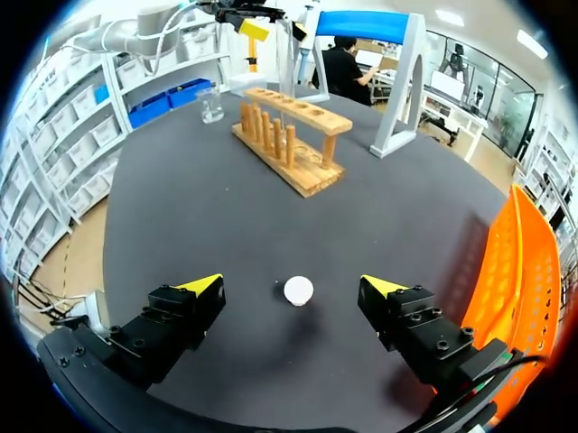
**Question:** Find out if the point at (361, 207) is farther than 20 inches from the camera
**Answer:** no

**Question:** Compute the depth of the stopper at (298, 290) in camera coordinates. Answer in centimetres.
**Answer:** 13 centimetres

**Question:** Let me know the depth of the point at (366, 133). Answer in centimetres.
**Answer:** 35 centimetres

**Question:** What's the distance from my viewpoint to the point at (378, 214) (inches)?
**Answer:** 8 inches

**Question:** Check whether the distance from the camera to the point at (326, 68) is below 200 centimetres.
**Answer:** yes

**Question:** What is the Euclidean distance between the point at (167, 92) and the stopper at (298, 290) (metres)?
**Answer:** 2.40 metres

